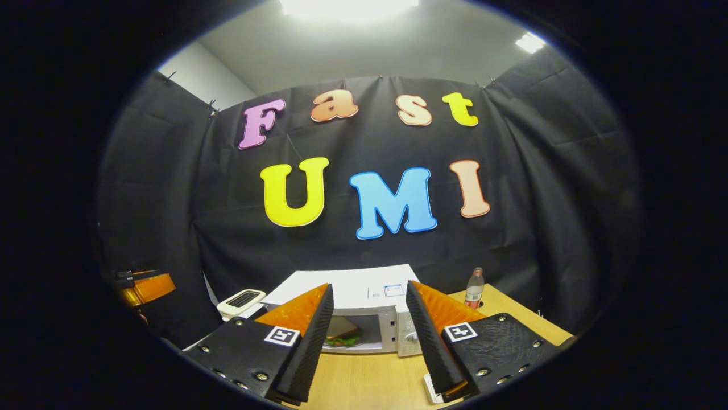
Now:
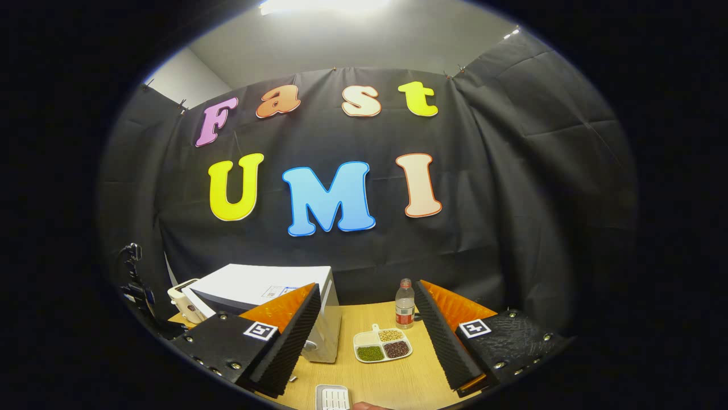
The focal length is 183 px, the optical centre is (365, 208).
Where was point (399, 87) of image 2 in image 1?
[443, 98]
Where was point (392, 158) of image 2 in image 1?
[447, 164]
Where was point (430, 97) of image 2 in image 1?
[470, 107]
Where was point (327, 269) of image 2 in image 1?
[408, 266]
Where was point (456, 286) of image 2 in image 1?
[501, 277]
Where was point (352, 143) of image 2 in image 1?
[411, 150]
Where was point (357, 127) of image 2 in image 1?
[413, 135]
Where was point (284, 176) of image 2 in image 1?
[351, 181]
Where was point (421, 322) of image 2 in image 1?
[483, 308]
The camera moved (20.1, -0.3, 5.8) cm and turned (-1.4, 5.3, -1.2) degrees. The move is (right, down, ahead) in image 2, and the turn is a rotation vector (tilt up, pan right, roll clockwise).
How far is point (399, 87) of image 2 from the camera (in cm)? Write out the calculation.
Same point in image 1: (443, 98)
Lens distortion: too large to triangulate
Estimated depth ≈ 74.4 cm
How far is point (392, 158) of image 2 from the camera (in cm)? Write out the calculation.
Same point in image 1: (447, 164)
Lens distortion: too large to triangulate
Estimated depth ≈ 72.8 cm
